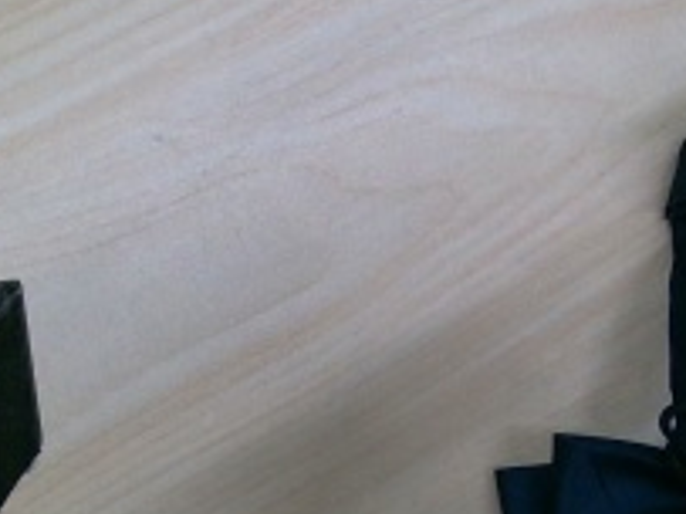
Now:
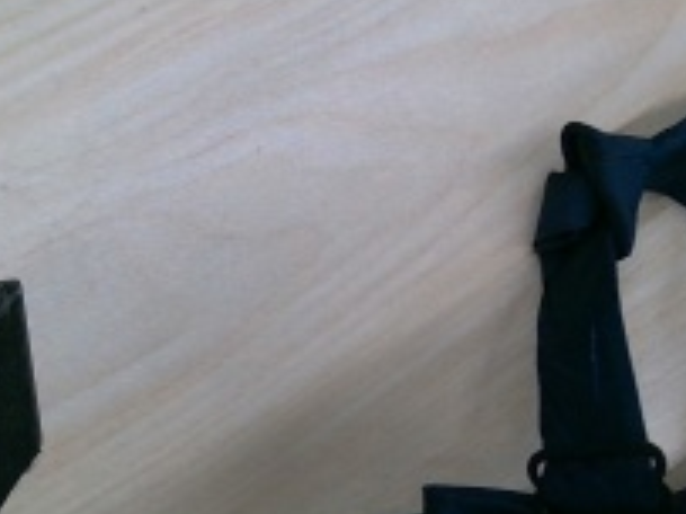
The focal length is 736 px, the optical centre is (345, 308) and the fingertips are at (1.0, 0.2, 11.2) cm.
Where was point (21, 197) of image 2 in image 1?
[175, 148]
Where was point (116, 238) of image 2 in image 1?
[261, 188]
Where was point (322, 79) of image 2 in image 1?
[462, 43]
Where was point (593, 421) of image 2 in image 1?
out of view
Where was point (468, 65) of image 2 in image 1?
[605, 34]
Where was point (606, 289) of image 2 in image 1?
out of view
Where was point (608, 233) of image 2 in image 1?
out of view
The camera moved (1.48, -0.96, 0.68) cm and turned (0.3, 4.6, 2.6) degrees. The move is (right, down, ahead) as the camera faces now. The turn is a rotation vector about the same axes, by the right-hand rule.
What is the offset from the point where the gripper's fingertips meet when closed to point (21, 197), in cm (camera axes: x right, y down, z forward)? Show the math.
Same point in image 1: (175, 148)
Lens distortion: small
Without the rotation = (175, 148) rotated by (-0.3, -4.6, -2.6) degrees = (104, 158)
Parallax in x = 104 − 21 = 83 px
Pixels from centre = 104 − 345 = -241 px
Depth = (focal length × move right − pixels from centre × move ahead) / parallax = (736 × 1.48 − (-241) × 0.68) / 83 = (1089.28 − (-163.88)) / 83 = 1253.16 / 83 = 15.1 cm
Right of the camera = (x − centre x) × depth / focal length = (21 − 345) × 15.1 / 736 = -6.6 cm
Down from the camera = (y − centre y) × depth / focal length = (197 − 308) × 15.1 / 736 = -2.3 cm
From the fingertips = (right, down, depth) − fingertips = (-6.6, -2.3, 15.1) − (1.0, 0.2, 11.2) = (-7.6, -2.5, 3.9) cm
Would the fingertips close on that exact spot? no
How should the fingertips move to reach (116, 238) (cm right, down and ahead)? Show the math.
Same point in image 1: (261, 188)
Lens distortion: small
Without the rotation = (261, 188) rotated by (-0.3, -4.6, -2.6) degrees = (195, 196)
Parallax in x = 195 − 116 = 79 px
Pixels from centre = 195 − 345 = -150 px
Depth = (focal length × move right − pixels from centre × move ahead) / parallax = (736 × 1.48 − (-150) × 0.68) / 79 = (1089.28 − (-102)) / 79 = 1191.28 / 79 = 15.1 cm
Right of the camera = (x − centre x) × depth / focal length = (116 − 345) × 15.1 / 736 = -4.7 cm
Down from the camera = (y − centre y) × depth / focal length = (238 − 308) × 15.1 / 736 = -1.4 cm
From the fingertips = (right, down, depth) − fingertips = (-4.7, -1.4, 15.1) − (1.0, 0.2, 11.2) = (-5.7, -1.6, 3.9) cm
Would the fingertips close on that exact spot? no
